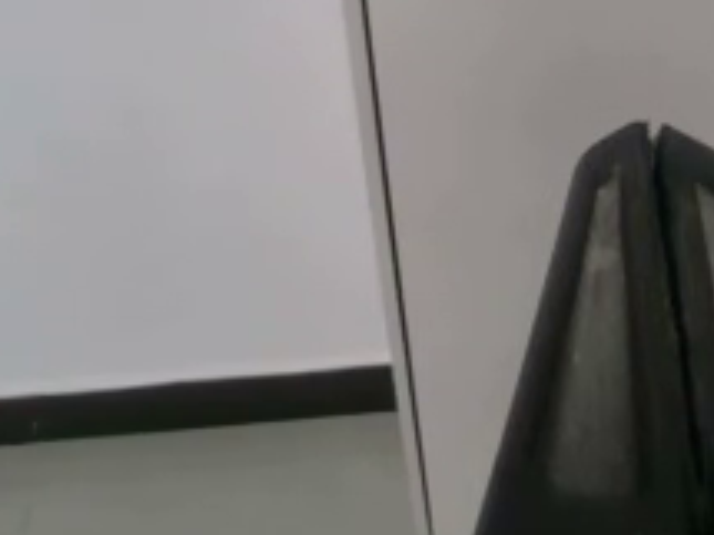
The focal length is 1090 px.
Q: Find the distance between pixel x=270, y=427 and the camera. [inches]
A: 46.5in
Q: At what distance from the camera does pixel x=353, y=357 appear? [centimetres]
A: 114.1cm
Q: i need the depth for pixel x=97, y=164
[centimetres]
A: 96.4cm
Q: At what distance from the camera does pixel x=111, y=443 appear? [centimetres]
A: 119.5cm
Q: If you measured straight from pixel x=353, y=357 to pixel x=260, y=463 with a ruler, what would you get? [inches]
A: 5.6in
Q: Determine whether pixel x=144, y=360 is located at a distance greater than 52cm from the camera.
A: yes
